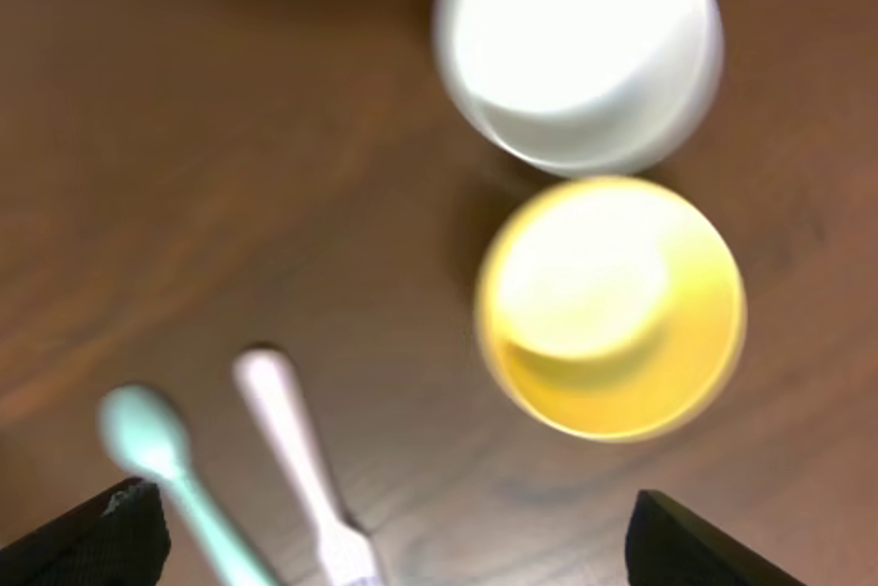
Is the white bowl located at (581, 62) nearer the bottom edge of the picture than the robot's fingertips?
no
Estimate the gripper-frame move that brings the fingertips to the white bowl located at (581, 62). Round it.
right by 4 inches, up by 2 inches, forward by 10 inches
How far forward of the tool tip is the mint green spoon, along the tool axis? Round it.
7 inches
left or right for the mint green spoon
left
